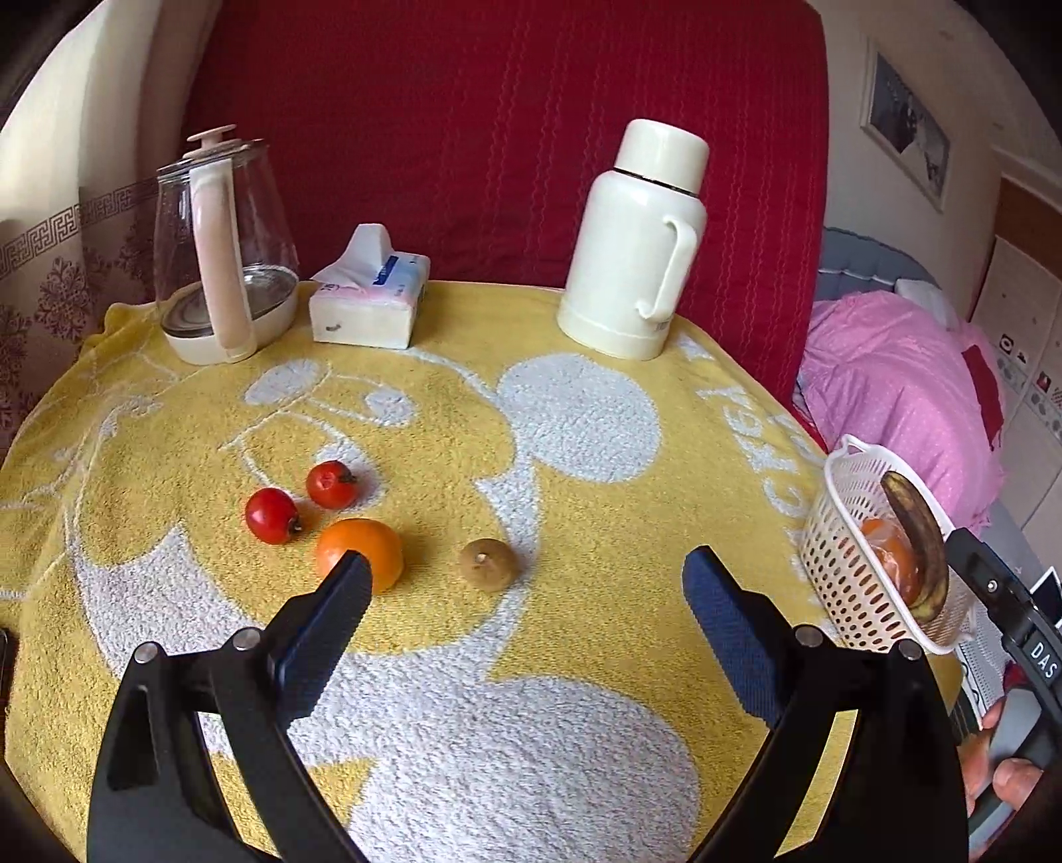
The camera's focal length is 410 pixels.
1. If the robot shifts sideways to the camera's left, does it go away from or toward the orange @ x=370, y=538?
Toward.
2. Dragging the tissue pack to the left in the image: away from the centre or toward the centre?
Away from the centre.
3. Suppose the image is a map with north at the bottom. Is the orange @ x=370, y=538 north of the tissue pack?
Yes.
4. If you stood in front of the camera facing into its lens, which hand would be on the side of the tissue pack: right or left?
Right.
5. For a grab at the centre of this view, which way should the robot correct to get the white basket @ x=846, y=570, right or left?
Right.
